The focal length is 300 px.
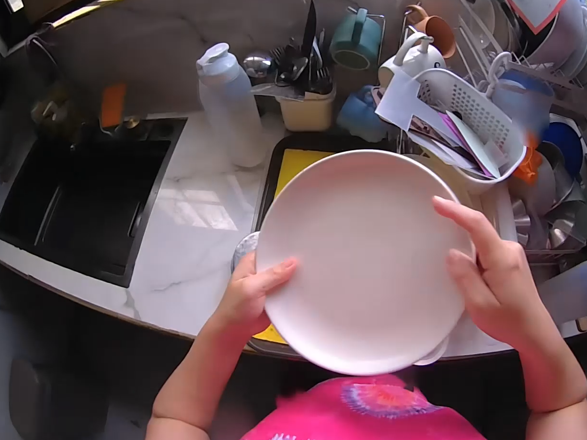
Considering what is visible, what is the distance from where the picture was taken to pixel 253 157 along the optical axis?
1.963ft

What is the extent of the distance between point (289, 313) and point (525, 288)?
0.209 metres

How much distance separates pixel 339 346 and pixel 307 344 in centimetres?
3.1

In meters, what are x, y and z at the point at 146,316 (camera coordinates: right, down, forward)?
(-0.287, 0.193, 0.505)

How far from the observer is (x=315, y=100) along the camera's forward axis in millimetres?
539

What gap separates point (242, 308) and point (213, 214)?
13.70 inches

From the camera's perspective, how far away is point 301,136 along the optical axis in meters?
0.652

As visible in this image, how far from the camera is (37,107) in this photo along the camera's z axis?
2.160ft

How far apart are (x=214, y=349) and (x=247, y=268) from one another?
0.097m

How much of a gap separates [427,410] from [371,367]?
143 millimetres

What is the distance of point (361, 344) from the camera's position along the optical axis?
0.235m

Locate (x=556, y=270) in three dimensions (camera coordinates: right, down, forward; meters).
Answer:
(0.529, 0.115, 0.411)

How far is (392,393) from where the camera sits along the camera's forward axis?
0.333 meters

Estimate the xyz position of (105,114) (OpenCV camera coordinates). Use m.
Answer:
(-0.521, -0.282, 0.653)

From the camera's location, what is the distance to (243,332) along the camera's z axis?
11.41 inches

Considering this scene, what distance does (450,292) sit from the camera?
0.208 m

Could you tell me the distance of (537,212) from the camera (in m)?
0.343

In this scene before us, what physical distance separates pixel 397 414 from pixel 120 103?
870 millimetres
